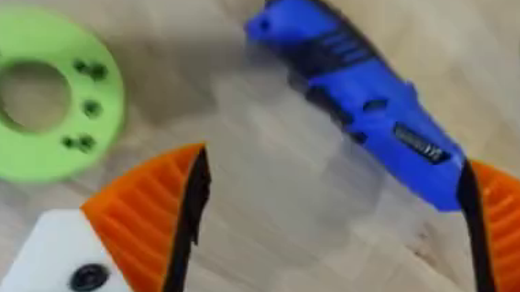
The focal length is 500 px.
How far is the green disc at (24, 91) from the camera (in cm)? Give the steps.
Real size ≈ 8.9 cm
Edge pixels: (24, 6), (24, 180)
Size in pixels = 180 − 6 = 174 px
Depth = focal length × real size / size in pixels = 500 × 8.9 / 174 = 25.6 cm
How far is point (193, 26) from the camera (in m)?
0.299
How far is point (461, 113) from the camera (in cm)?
39.5
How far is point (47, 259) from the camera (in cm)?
12.1
